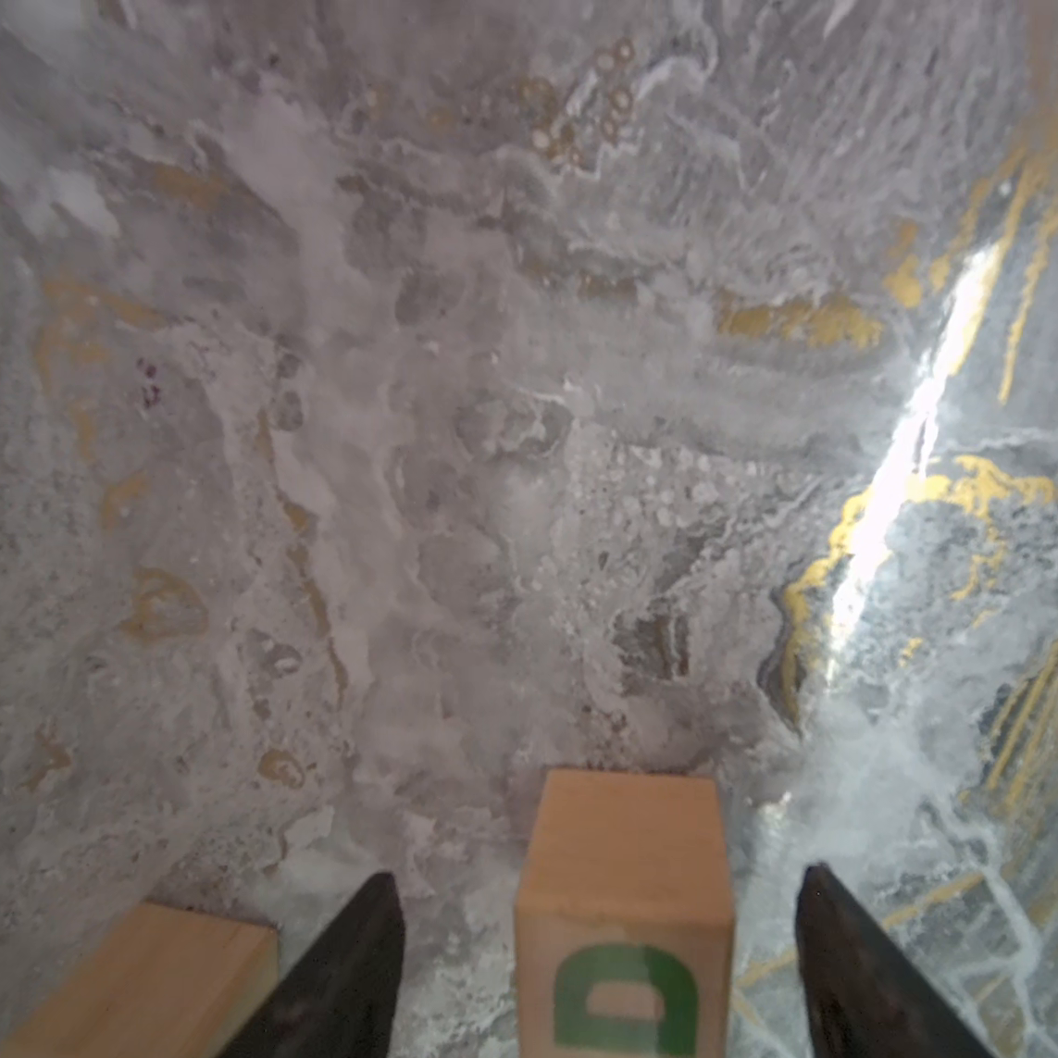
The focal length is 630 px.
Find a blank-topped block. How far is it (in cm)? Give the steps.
Location: (623, 900)
Opposite edges: (515, 920), (732, 934)
Span in the image = sqrt((732 - 515)**2 + (934 - 920)**2) = 217 px
Physical span ~ 2.9 cm
Distance from the camera = focal length * physical span / span in the image = 630 * 2.9 / 217 = 8.4 cm
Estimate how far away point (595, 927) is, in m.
0.08
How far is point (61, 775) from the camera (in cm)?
12.1
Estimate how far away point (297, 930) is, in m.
0.13
